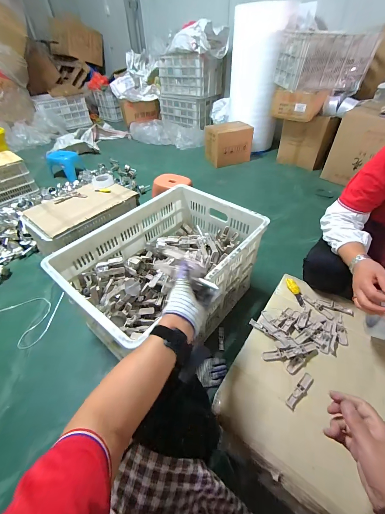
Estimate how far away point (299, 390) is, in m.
0.537
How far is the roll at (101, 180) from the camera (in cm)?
134.9
